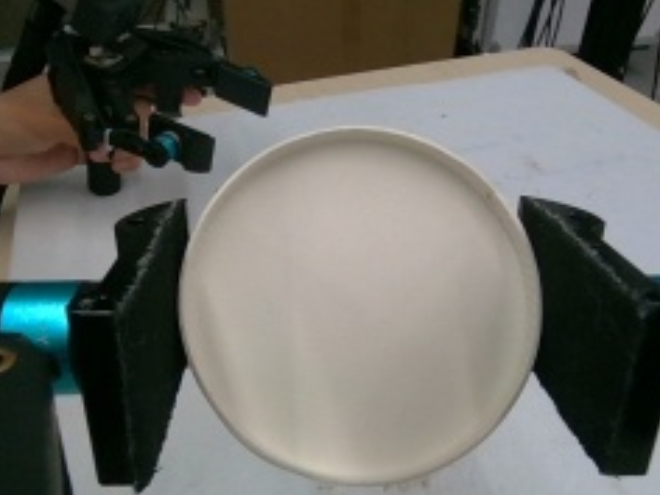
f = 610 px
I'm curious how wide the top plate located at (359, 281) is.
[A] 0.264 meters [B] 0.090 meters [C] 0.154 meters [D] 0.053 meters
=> D
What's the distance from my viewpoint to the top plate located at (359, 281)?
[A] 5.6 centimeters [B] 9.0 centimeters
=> B
